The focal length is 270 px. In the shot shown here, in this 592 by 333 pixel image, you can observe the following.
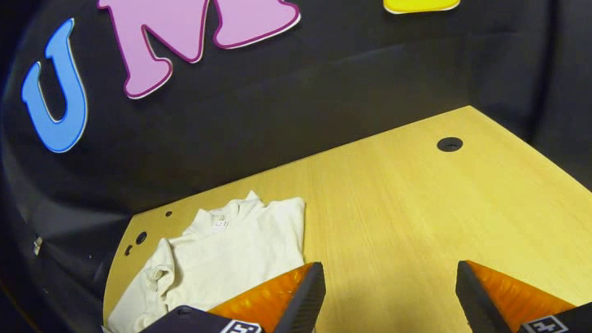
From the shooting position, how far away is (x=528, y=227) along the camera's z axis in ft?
0.730

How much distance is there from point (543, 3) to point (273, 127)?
687mm

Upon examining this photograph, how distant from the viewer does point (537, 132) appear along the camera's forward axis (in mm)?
426

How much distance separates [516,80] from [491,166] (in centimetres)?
29.8

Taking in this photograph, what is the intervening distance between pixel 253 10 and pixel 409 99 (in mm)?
390

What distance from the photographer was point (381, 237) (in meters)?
0.339

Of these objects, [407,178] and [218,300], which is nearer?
[218,300]

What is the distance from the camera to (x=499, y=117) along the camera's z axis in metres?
0.489

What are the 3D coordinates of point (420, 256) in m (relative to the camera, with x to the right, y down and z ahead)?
(0.149, 0.132, 0.284)

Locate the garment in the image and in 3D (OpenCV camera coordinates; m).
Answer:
[226, 254], at (-0.135, 0.173, 0.435)

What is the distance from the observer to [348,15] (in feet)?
1.255

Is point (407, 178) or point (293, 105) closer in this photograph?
point (407, 178)

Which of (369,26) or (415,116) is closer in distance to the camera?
(369,26)

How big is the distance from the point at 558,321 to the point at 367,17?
508 millimetres

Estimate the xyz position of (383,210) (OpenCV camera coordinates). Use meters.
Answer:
(0.132, 0.078, 0.380)

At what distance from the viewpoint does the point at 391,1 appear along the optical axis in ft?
1.175

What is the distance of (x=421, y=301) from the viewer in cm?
23.2

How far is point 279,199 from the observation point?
52.4cm
